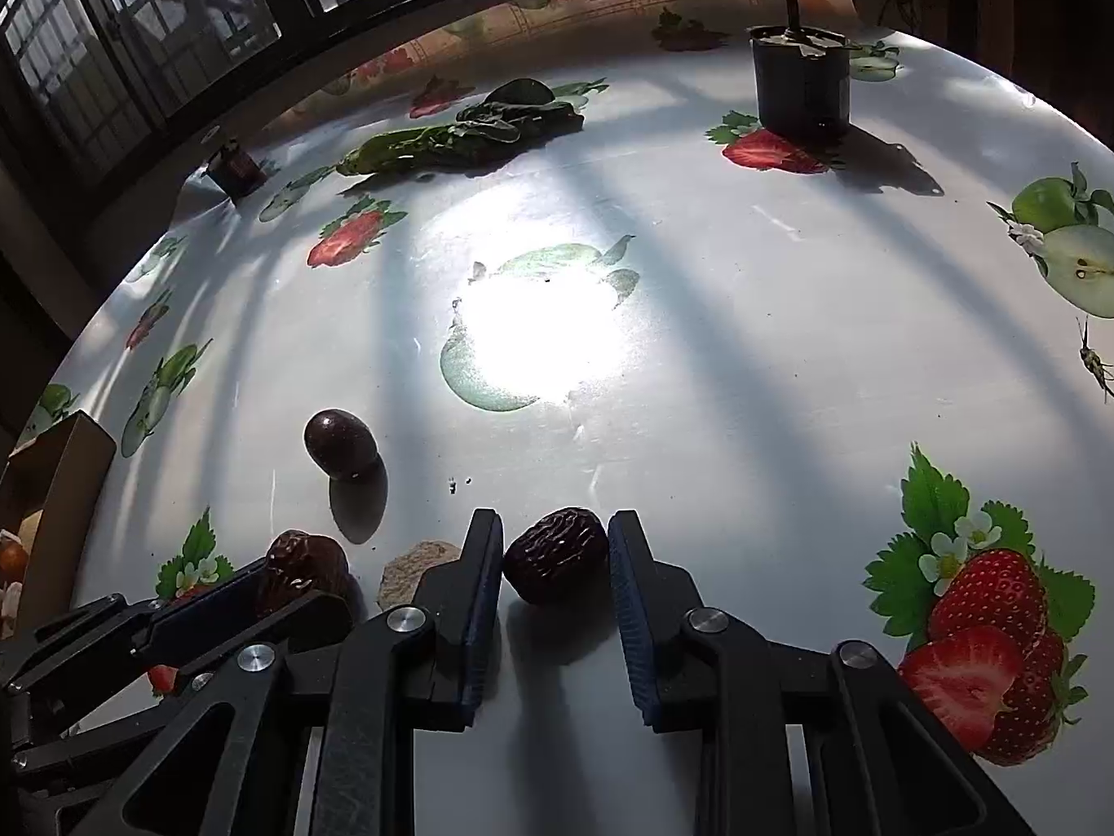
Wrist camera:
Viewed from the camera, which direction does the dark round fruit @ (339,444) move if it trades places with the darker brown date: right or left?
right

Would moving the dark round fruit @ (339,444) rightward in the camera view bring it horizontally closer to the darker brown date?
yes

